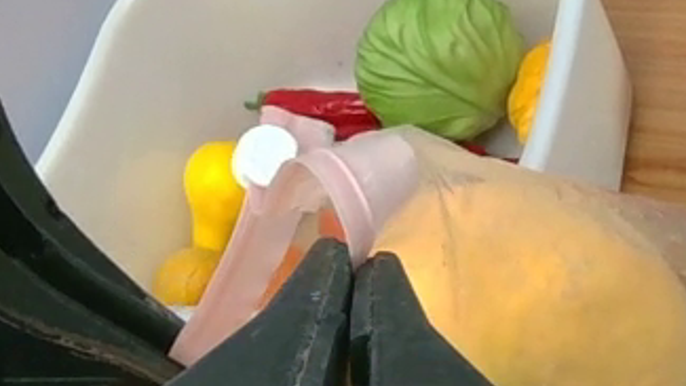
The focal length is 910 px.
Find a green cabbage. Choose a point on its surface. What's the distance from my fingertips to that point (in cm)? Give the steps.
Where the fingertips would meet: pixel (355, 263), depth ≈ 14.9 cm
Green cabbage: pixel (442, 47), depth ≈ 50.7 cm
Ahead = object depth − fingertip depth = 50.7 − 14.9 = 35.8 cm
Right of the fingertips ≈ 3.4 cm
Down from the fingertips ≈ -7.7 cm
Distance = √(ahead² + right² + down²) = √(35.8² + 3.4² + (-7.7)²) = 36.8 cm
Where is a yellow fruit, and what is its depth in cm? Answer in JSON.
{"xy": [174, 279], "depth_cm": 57.0}
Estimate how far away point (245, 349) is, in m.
0.098
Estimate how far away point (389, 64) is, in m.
0.520
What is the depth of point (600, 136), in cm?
43.2
